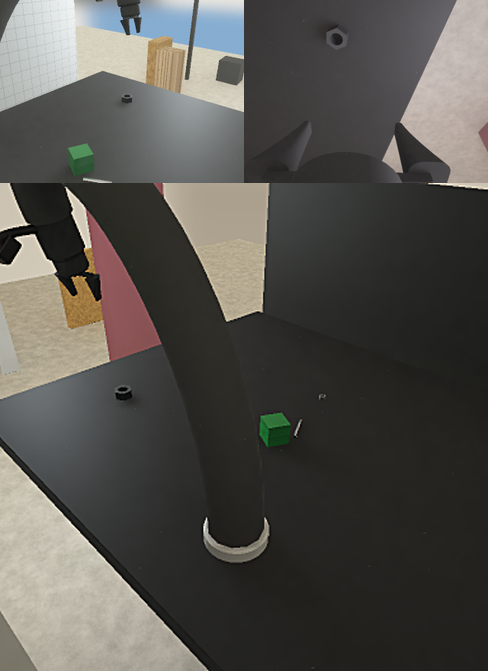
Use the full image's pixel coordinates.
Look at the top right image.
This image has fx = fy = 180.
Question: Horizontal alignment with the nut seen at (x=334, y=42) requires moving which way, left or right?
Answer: Left.

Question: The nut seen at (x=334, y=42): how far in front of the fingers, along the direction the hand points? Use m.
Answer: 0.194 m.

